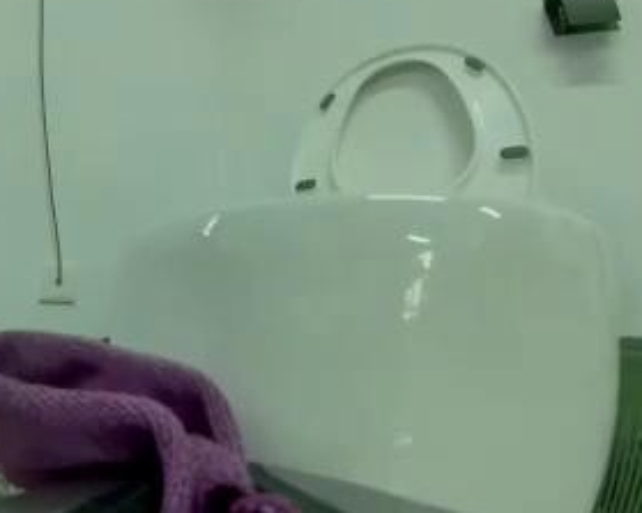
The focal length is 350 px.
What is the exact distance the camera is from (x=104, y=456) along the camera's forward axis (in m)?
0.073

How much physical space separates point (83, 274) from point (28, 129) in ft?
1.204

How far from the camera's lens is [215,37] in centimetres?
118.1

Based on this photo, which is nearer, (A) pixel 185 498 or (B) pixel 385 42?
(A) pixel 185 498

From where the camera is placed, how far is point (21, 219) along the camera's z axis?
0.552m

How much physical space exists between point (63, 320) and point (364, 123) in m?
0.756

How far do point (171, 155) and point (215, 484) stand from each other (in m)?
1.041

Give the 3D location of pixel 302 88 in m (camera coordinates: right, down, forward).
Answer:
(-0.038, -0.547, 1.113)

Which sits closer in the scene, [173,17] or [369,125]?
[369,125]

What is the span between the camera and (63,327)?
2.042ft

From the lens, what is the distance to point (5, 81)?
51.6cm

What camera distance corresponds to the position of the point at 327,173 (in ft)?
1.963

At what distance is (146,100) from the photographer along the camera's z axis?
880 millimetres

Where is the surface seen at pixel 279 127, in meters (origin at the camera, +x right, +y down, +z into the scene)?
(-0.123, -0.430, 1.144)

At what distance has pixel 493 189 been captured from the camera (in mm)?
477

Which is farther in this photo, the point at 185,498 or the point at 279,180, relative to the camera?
the point at 279,180

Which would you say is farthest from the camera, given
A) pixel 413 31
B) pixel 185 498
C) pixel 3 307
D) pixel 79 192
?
pixel 413 31

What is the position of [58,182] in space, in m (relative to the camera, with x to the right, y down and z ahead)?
(-0.579, -0.187, 0.635)

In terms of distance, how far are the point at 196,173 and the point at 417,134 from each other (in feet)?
2.357

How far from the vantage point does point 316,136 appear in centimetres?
64.2

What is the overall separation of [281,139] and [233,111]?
262 mm

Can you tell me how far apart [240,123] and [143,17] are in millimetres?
486

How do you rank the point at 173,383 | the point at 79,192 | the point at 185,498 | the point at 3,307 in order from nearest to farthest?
1. the point at 185,498
2. the point at 173,383
3. the point at 3,307
4. the point at 79,192
